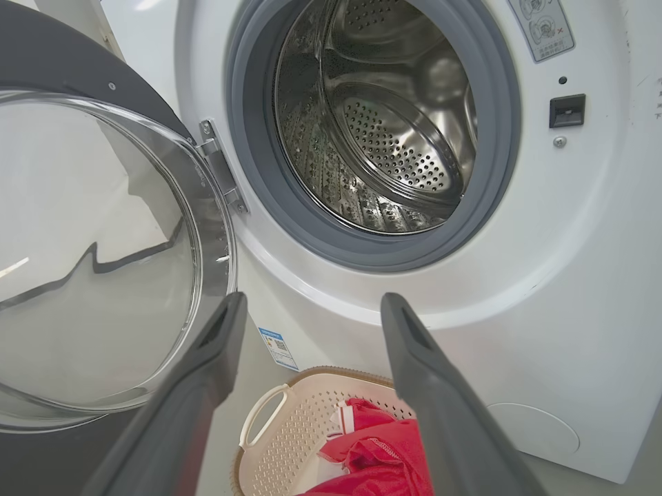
The picture puts the basket at <283, 427> at a depth of 46.6 cm.
From the lens, point <326, 385> is about 49.5 cm away.
Point <445, 132> has a depth from the camera of 59.0 cm.
Looking through the camera, point <354, 179> is about 65.8 cm away.
Point <408, 244> sits 39.0 cm from the camera.
Comparing point <647, 352> and point <334, 431>, the more distant object is point <334, 431>.
